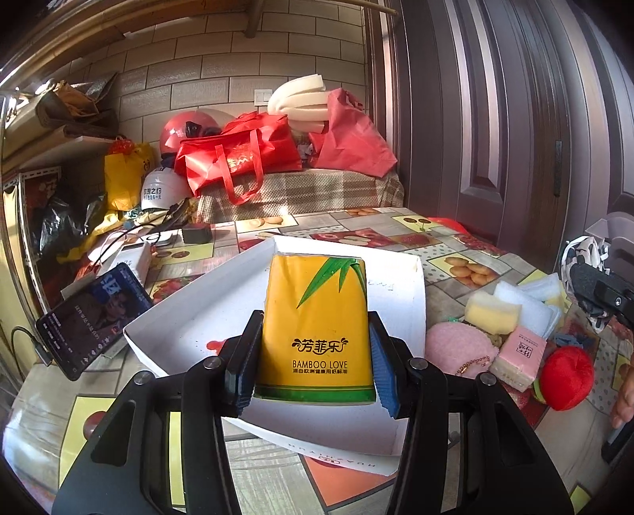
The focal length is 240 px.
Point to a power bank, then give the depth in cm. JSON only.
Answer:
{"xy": [131, 258], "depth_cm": 33.4}

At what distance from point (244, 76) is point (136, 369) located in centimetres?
115.6

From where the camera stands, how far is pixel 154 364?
144mm

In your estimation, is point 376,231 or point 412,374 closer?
point 412,374

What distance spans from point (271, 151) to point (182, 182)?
34.7 cm

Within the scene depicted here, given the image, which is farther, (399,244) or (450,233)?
(450,233)

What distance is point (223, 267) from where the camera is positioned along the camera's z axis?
0.311 m

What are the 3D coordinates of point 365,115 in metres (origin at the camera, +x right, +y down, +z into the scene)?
(0.193, -0.534, 0.782)

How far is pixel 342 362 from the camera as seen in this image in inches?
3.60

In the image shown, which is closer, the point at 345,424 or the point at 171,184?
the point at 345,424

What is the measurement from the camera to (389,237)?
53.1cm

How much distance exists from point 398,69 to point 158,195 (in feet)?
3.466

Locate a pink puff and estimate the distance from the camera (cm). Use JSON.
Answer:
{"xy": [459, 349], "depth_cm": 16.6}

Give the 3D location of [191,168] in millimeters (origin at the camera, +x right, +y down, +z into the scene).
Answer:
(-381, -285, 655)

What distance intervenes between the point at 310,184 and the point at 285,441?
30.00 inches

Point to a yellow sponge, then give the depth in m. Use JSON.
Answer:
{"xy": [493, 312], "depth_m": 0.195}

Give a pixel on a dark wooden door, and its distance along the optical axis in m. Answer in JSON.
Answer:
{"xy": [495, 118], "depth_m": 0.564}

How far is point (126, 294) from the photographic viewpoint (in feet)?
0.766

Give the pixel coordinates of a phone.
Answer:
(91,312)

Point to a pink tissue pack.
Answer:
[519, 354]

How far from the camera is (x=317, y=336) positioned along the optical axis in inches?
3.83

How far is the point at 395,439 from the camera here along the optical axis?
0.433 ft

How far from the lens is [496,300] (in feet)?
0.701
